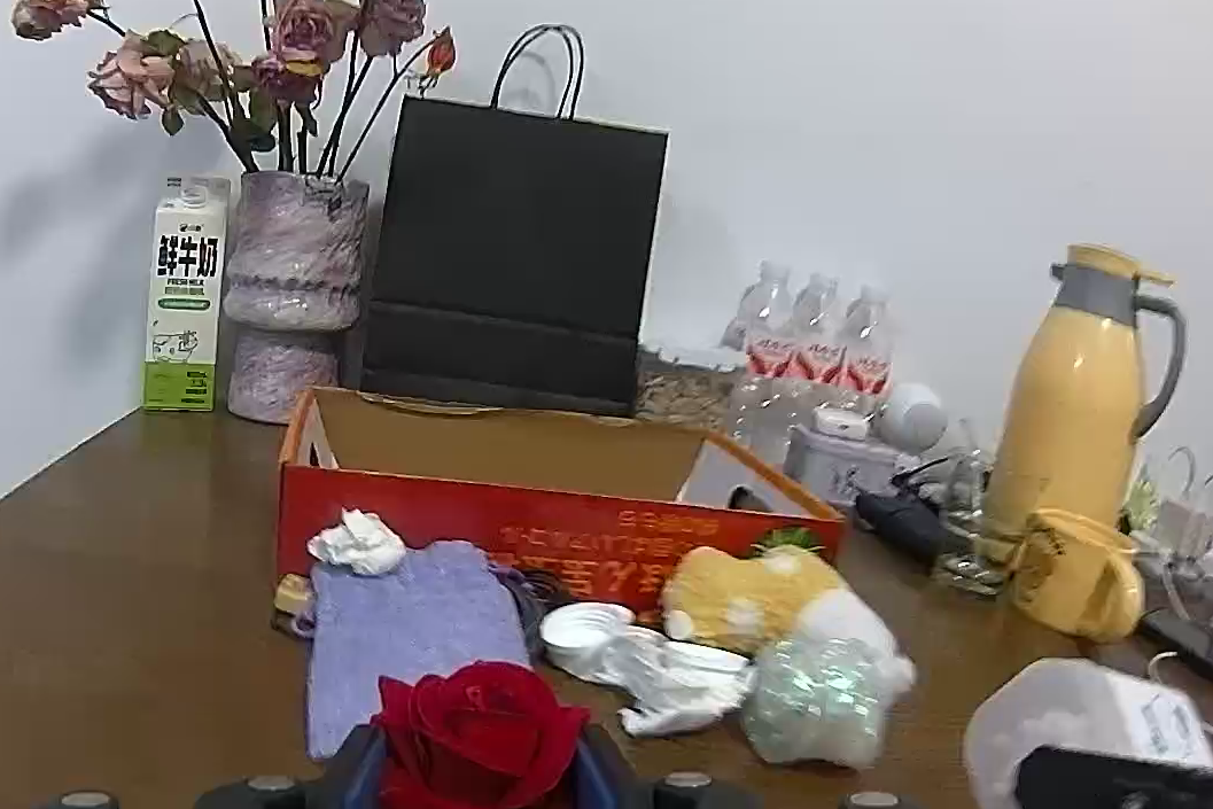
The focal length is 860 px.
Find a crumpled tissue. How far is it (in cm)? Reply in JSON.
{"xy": [358, 544], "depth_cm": 41.7}
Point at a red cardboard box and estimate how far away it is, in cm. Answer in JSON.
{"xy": [557, 541], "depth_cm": 45.8}
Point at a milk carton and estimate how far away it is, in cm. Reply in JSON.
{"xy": [187, 295], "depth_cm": 77.7}
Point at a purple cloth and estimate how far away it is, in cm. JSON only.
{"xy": [407, 650], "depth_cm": 37.4}
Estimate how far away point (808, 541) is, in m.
0.476
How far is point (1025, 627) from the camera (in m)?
0.557
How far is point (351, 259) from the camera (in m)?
0.779
